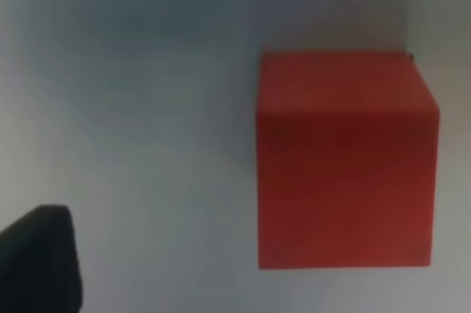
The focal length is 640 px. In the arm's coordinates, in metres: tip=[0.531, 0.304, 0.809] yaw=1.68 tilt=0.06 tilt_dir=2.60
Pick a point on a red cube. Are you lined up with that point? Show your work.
Red cube: pixel (346, 161)
Spot straight below the gripper: (319, 159)
Offset right in the image: about 0.006 m
Offset up in the image: about -0.001 m
Image right, in the arm's axes = (cos(yaw), sin(yaw)) = (cos(1.68), sin(1.68)) = (-0.109, 0.994)
Image up, in the arm's axes = (-sin(yaw), cos(yaw)) = (-0.994, -0.109)
Move = offset right * image right + offset up * image up = 0.006 * (-0.109, 0.994) + (-0.001) * (-0.994, -0.109) = (0.000, 0.006) m
Goal = tip + move = (0.531, 0.304) + (0.000, 0.006) = (0.531, 0.310) m
Distance to move = sqrt(0.000^2 + 0.006^2) = 0.006 m
Lined up (within 0.02 m)? 0.006 < 0.02, so yes
